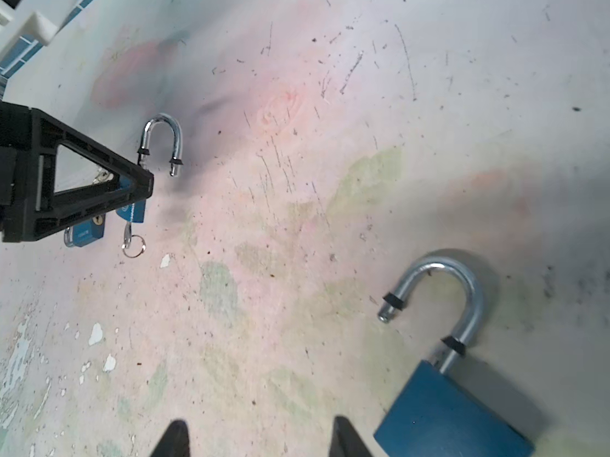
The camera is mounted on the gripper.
What advance is still needed to bring the fingertips level with the padlock at (450, 444)?
3.1 cm

What is the lateral distance, with direction, from the gripper tips to the padlock at (450, 444)?
Right: 7.8 cm

on the wrist cam picture how far up or down is the padlock at (450, 444) from where the fingers aim
Down: 4.8 cm

